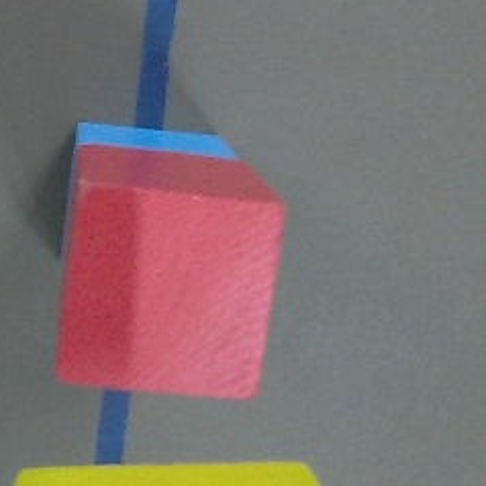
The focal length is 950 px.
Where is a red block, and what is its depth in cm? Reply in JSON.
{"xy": [174, 233], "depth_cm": 21.7}
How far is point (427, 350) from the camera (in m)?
0.318
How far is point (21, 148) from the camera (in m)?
0.300
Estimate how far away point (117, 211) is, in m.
0.216
